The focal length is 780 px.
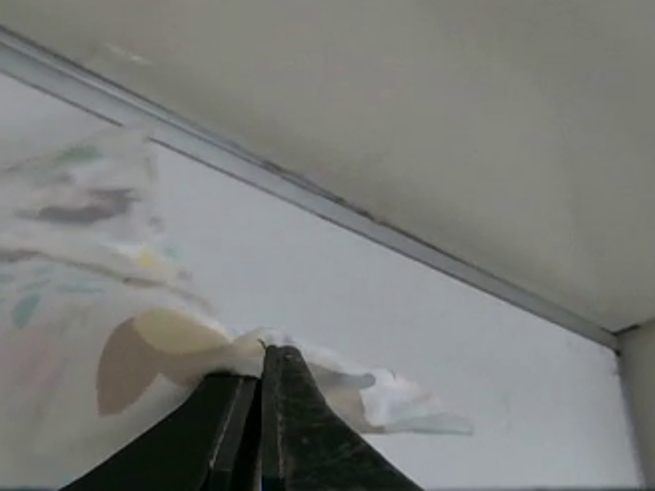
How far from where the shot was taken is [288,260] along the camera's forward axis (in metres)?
0.667

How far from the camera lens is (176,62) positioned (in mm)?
591

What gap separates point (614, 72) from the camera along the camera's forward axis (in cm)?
62.7

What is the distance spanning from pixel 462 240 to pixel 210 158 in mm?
318

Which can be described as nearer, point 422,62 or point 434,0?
point 434,0

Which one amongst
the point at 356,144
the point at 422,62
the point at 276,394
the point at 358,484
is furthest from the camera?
the point at 356,144

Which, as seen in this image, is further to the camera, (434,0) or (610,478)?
(610,478)

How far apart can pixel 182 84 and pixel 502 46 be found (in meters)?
0.246

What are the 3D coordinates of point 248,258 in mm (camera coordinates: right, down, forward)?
(-65, 11, 635)

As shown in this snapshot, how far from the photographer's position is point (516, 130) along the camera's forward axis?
686mm

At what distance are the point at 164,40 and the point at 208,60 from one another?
0.037m

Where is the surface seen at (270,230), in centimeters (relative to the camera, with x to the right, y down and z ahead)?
(-4.9, -1.2, 66.8)

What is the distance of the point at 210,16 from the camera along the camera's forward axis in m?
0.552

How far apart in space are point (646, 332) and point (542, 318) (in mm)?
221

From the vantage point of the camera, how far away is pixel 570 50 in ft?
1.979

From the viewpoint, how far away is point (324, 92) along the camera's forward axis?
2.070 feet

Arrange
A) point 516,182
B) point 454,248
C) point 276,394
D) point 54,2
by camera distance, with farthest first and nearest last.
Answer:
point 454,248
point 516,182
point 54,2
point 276,394

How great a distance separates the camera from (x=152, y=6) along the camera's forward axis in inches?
21.31

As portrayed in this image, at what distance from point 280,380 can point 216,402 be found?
13 mm

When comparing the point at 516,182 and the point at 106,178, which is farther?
the point at 516,182

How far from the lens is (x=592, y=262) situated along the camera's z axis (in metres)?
0.905

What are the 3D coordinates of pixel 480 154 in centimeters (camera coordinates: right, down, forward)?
(13.7, -8.2, 71.6)

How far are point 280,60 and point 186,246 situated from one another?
15.8 centimetres
